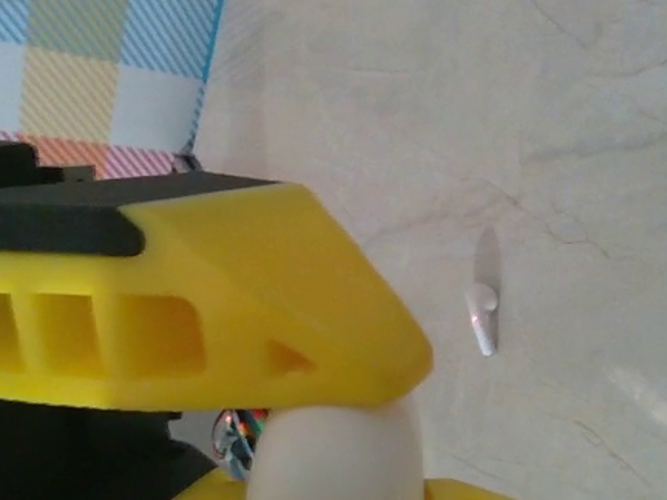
Q1. Compared with the small white stemmed earbud at pixel column 484, row 315, is the rounded white plastic charging case at pixel column 329, row 497 farther from the camera?
A1. nope

Q2. Find the distance between the pale marbled table at pixel column 646, row 96 and the camera.
A2. 22.0 cm

Q3. Find the distance between the surface at column 113, row 340 and the camera.
A3. 7.0 cm

Q4. Between the surface at column 159, row 45 and the surface at column 148, row 306, which is further from where the shot was taken?
A4. the surface at column 159, row 45

Q5. For this photo, is the surface at column 255, row 281 or the surface at column 652, row 327 closer to the camera?
A5. the surface at column 255, row 281

Q6. The surface at column 434, row 412 — depth?
A6. 30.5 cm

Q7. Quick check: how far is the rounded white plastic charging case at pixel column 329, row 497 from the small white stemmed earbud at pixel column 484, row 315?
A7. 22.2 cm

